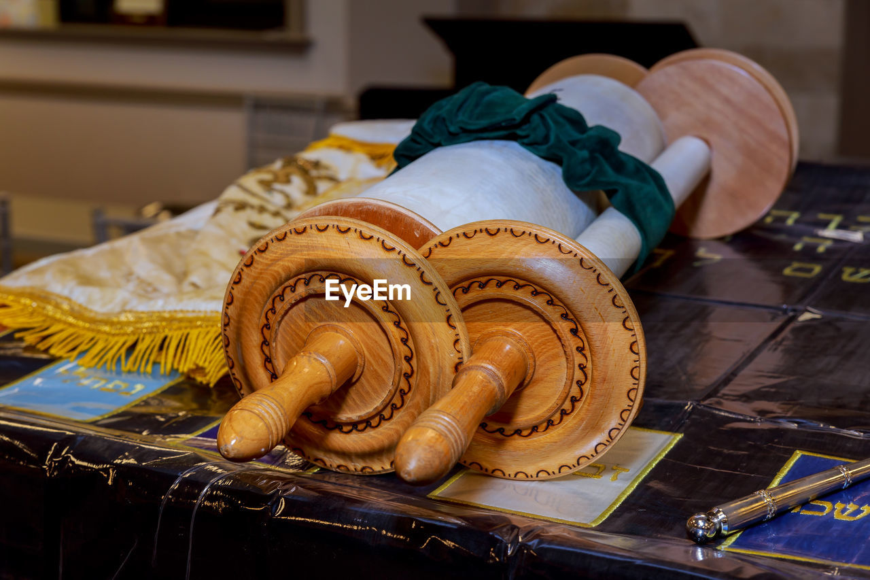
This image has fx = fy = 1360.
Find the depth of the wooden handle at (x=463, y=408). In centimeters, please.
About 103.0 centimeters.
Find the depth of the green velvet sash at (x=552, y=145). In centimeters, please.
About 142.2 centimeters.
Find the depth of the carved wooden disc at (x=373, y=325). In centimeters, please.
About 111.4 centimeters.
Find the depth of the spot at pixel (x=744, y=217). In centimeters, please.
About 191.0 centimeters.
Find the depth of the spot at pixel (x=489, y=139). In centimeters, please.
About 144.9 centimeters.
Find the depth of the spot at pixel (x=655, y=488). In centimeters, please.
About 114.1 centimeters.
